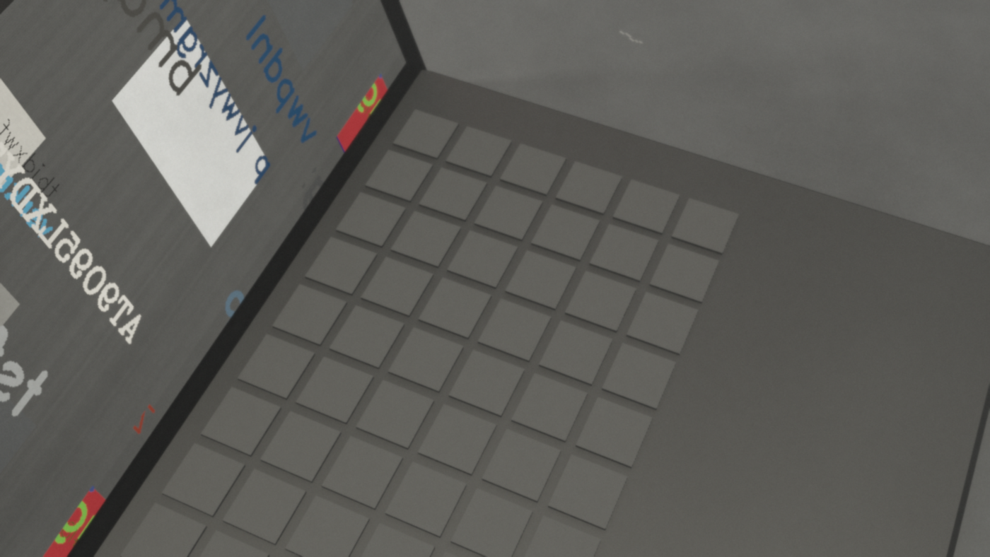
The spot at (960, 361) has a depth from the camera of 12.6 in.
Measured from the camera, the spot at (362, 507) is 11.9 in away.
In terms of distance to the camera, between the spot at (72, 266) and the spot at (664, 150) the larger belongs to the spot at (664, 150).
